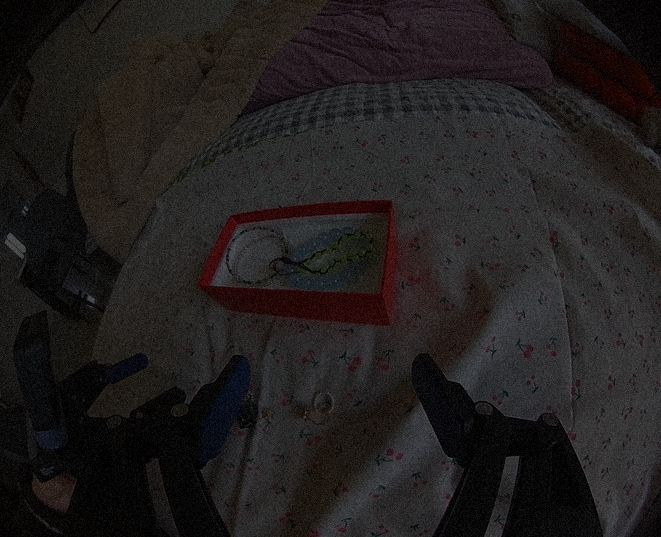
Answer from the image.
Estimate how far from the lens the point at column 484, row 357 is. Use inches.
Approximately 6.3 in
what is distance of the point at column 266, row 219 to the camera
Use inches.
Approximately 10.2 in
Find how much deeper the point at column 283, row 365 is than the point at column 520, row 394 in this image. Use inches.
Approximately 3.0 in
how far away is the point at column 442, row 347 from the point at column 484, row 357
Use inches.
Approximately 1.4 in
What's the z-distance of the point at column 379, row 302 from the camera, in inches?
Approximately 6.9 in
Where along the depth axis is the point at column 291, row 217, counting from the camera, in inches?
Approximately 9.8 in
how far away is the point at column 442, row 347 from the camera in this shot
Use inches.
Approximately 7.1 in
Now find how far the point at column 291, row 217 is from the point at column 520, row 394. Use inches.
Approximately 10.3 in
